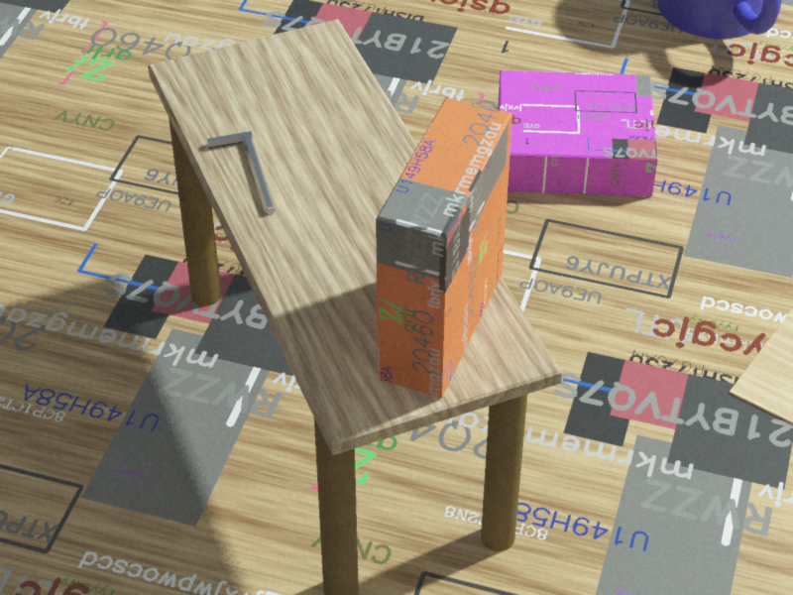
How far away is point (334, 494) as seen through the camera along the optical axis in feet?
2.112

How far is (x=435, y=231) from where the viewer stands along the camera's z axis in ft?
1.803

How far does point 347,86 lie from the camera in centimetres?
73.3

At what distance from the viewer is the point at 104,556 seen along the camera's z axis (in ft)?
2.349

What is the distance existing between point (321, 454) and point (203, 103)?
18.1 cm

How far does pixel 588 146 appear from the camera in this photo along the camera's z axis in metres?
0.862

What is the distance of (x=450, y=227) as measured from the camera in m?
0.551

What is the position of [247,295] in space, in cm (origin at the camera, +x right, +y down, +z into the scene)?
(-7.4, -0.1, 82.5)

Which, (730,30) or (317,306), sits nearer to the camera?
(317,306)

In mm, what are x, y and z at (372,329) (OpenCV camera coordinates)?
(-9, 12, 632)

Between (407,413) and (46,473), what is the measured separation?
0.720ft

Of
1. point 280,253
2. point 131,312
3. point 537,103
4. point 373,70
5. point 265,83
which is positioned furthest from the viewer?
point 373,70

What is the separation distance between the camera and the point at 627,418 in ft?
2.525

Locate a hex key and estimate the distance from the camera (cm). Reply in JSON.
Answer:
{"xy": [253, 162], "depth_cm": 69.2}

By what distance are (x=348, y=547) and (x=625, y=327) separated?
0.209 metres

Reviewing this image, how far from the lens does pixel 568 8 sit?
990 mm

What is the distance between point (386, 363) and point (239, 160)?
0.139m

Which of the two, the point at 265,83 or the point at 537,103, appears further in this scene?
the point at 537,103
